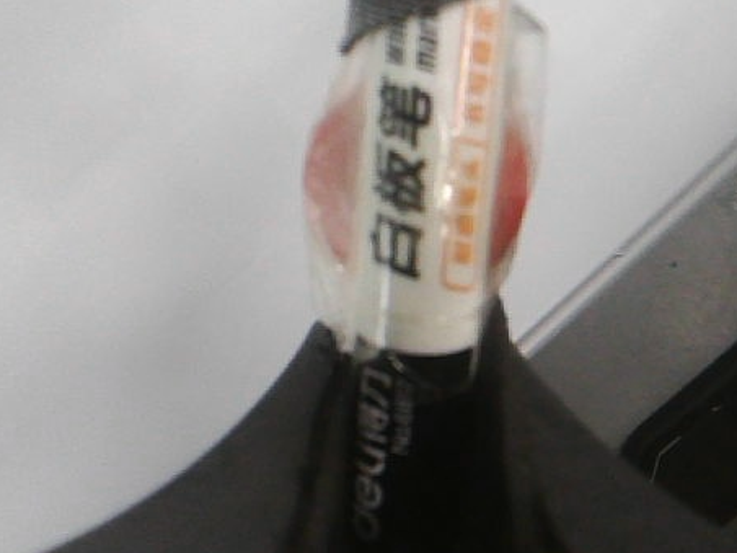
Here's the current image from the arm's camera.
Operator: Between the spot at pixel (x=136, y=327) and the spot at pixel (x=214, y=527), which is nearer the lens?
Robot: spot at pixel (x=214, y=527)
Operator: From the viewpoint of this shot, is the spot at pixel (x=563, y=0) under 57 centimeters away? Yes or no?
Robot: yes
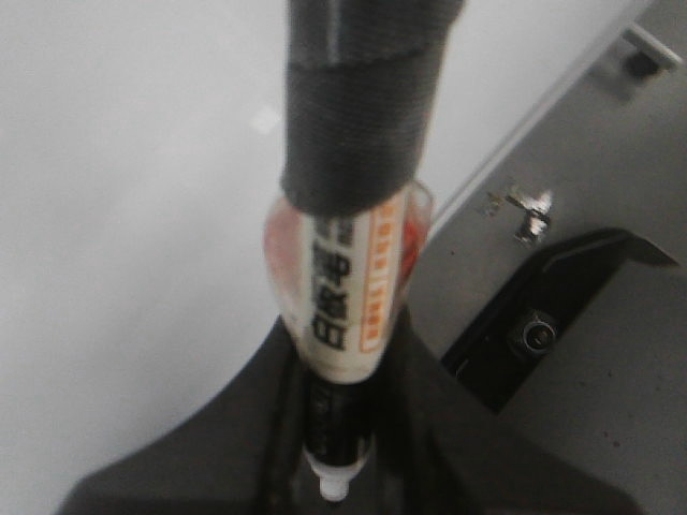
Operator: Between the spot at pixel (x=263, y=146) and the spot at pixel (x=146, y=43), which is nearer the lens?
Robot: spot at pixel (x=146, y=43)
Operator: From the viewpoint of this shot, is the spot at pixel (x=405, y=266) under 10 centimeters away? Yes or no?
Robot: yes
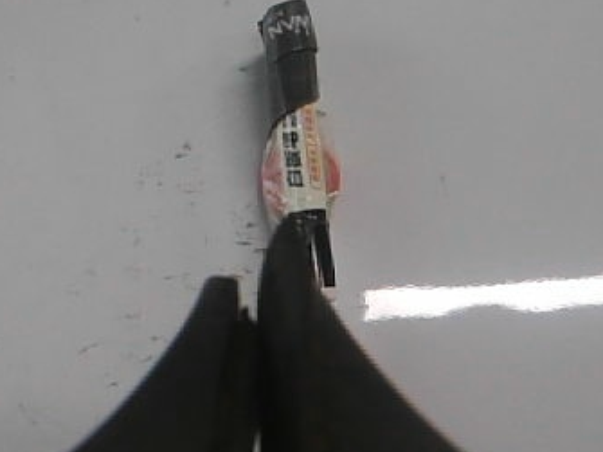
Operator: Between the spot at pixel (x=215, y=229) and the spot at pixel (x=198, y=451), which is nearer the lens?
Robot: spot at pixel (x=198, y=451)
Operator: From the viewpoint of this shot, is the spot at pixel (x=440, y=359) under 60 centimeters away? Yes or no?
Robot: yes
